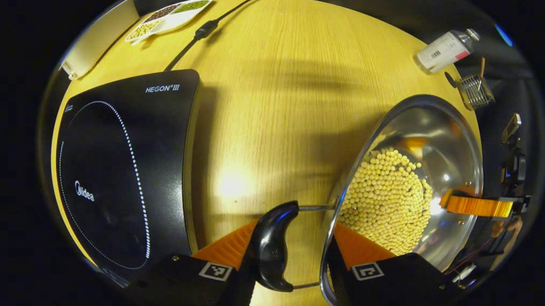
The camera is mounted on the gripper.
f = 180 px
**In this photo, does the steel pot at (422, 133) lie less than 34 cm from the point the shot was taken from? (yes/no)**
Yes.

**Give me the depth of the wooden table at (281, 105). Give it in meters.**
Roughly 0.170 m from the viewpoint.

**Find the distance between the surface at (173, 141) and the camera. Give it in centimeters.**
I'd estimate 10.8 cm.

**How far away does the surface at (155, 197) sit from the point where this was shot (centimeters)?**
Around 10.2 cm.

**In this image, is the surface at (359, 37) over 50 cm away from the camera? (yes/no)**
No.

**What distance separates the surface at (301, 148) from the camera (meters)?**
0.165 m.

